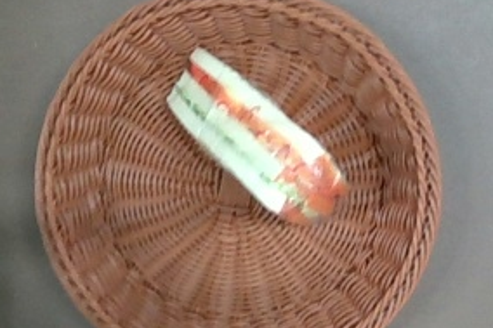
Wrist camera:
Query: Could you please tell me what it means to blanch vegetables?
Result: Boil briefly, then cool in ice water
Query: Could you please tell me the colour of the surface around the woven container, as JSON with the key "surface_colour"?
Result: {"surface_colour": "grey"}
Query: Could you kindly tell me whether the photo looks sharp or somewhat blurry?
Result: The photo looks somewhat blurry, with little fine detail.
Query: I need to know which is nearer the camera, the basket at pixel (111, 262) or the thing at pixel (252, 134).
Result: The thing at pixel (252, 134) is closer.
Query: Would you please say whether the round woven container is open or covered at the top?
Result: Open at the top
